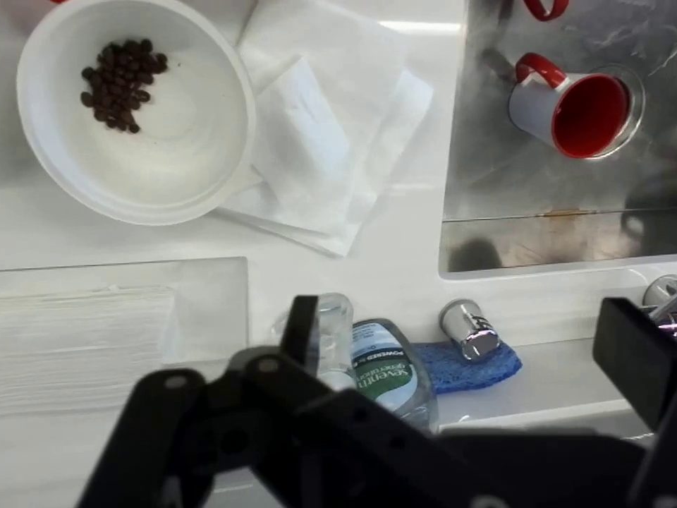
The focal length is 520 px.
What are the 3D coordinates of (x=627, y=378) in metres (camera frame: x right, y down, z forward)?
(0.079, 0.034, 0.138)

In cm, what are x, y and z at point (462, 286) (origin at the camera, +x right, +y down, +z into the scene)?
(12.7, 3.3, 52.6)

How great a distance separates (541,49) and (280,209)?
0.405 metres

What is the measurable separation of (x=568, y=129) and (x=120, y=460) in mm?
634

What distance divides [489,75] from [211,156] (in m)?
0.382

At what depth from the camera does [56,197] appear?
42.2 cm

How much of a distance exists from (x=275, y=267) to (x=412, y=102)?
189 mm

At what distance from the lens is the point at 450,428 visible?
480mm

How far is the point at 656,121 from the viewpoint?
0.693m

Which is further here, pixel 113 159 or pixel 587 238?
pixel 587 238

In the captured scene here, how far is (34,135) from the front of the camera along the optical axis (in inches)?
13.98

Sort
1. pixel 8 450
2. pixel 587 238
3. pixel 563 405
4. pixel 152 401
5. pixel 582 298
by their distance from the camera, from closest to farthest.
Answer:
pixel 152 401, pixel 8 450, pixel 563 405, pixel 582 298, pixel 587 238

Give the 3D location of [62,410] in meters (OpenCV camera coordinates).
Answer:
(-0.182, 0.103, 0.348)

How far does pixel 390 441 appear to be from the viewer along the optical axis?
8.5 cm

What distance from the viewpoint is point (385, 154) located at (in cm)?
44.5

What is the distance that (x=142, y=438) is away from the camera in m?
0.093

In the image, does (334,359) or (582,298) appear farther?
(582,298)

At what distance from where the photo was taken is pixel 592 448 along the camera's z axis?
91 mm

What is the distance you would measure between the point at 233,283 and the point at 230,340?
62mm

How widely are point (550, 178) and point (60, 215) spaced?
58.6 centimetres

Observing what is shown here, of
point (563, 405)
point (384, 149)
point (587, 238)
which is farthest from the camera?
point (587, 238)

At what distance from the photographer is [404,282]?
1.676 ft

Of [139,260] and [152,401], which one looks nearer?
[152,401]
